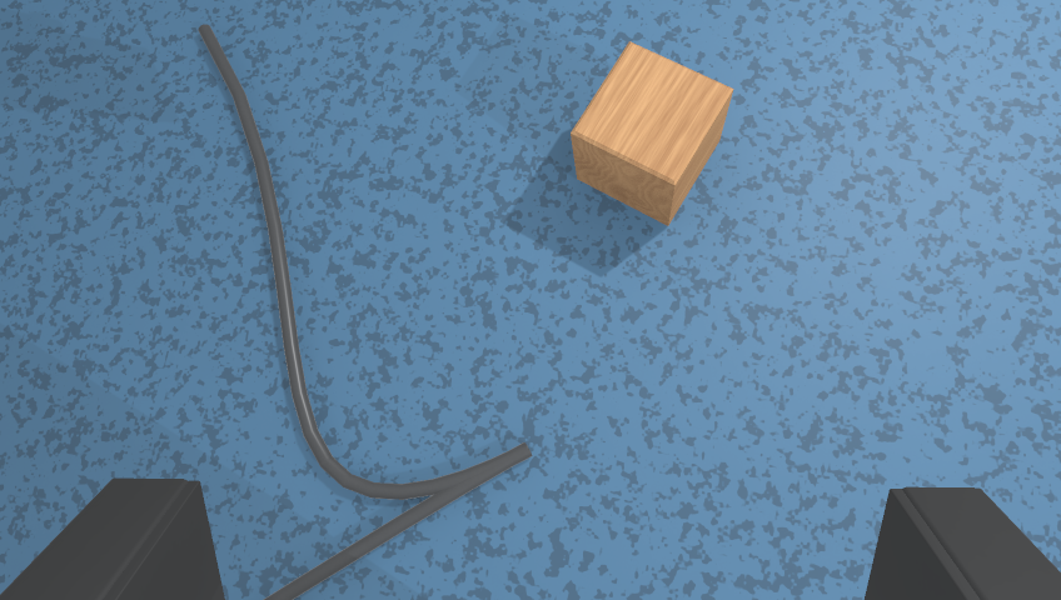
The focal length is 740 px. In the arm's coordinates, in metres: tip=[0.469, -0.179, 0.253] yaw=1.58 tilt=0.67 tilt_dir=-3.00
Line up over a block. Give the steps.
Block: pixel (649, 131)
Where the gripper would land if lowered straight down: (593, 516)
Offset right in the image ≈ 0.022 m
Offset up in the image ≈ 0.125 m
Image right, in the arm's axes = (cos(yaw), sin(yaw)) = (cos(1.58), sin(1.58)) = (-0.009, 1.000)
Image up, in the arm's axes = (-sin(yaw), cos(yaw)) = (-1.000, -0.009)
Move = offset right × image right + offset up × image up = 0.022 × (-0.009, 1.000) + 0.125 × (-1.000, -0.009) = (-0.125, 0.021) m
Goal = tip + move = (0.469, -0.179) + (-0.125, 0.021) = (0.344, -0.158) m
Distance to move = √((-0.125)² + 0.021²) = 0.127 m
Lined up to begin with (within 0.02 m)? 0.127 ≥ 0.02, so no
